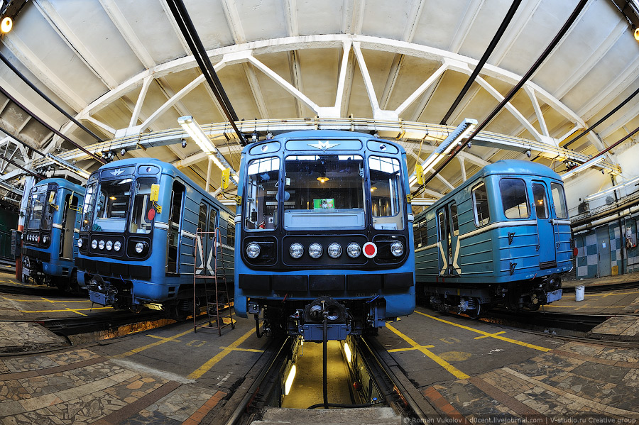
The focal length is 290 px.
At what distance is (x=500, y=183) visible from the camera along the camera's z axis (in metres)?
5.87

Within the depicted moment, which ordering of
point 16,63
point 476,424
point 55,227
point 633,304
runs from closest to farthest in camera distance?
point 476,424 → point 633,304 → point 55,227 → point 16,63

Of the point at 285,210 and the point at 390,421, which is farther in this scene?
the point at 285,210

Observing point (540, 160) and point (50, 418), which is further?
point (540, 160)

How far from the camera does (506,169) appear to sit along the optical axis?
5926 mm

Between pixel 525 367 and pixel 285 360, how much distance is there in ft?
9.95

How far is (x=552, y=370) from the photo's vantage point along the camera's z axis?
3158 mm

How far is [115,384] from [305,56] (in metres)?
11.5

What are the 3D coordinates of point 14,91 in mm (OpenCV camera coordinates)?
(-11021, -4362, 10312)

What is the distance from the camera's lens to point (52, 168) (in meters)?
11.3

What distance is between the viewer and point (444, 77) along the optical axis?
11.5m

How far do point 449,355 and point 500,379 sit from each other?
1101 mm

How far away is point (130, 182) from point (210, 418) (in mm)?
4958

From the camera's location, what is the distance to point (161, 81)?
11562mm

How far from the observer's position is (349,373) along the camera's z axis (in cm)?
538

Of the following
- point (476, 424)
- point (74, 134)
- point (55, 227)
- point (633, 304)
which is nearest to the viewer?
point (476, 424)

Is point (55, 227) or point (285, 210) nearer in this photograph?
point (285, 210)

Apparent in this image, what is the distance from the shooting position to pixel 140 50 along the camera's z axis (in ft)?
33.9

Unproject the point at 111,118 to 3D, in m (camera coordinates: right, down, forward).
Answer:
(-9.13, -4.15, 12.54)

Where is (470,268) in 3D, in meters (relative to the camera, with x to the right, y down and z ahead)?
(3.45, 1.28, 6.52)

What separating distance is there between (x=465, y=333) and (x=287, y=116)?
454 inches

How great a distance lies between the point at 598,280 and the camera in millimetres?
10672

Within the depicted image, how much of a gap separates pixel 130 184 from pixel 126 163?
1.67 feet
